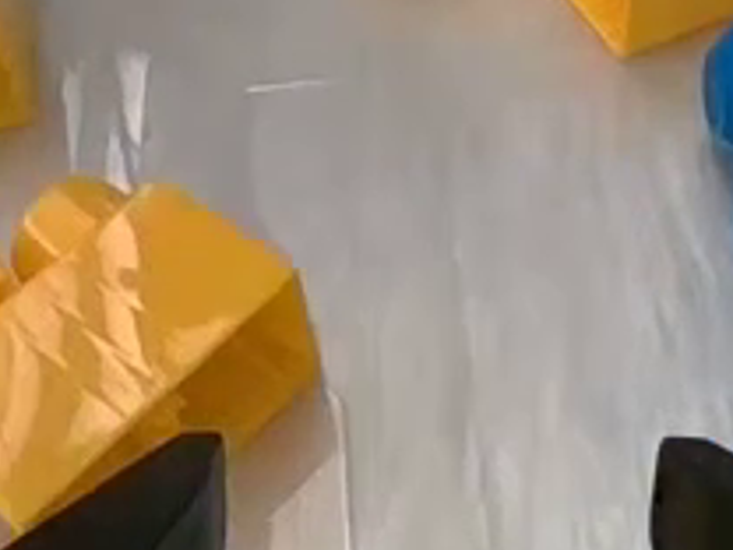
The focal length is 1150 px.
Of the surface at (537, 241) and the surface at (237, 417), the more remote from the camera is the surface at (537, 241).
Comparing the surface at (583, 502) and the surface at (449, 51), the smaller distance from the camera belongs to the surface at (583, 502).
The surface at (259, 474) appears at a camera distance of 20.8 cm.
Looking through the camera, the surface at (343, 421) is about 21.3 cm away.
As the crow flies, the surface at (537, 241) to the surface at (259, 474) is 7.4 cm.
The photo places the surface at (114, 96) at a depth of 27.2 cm.
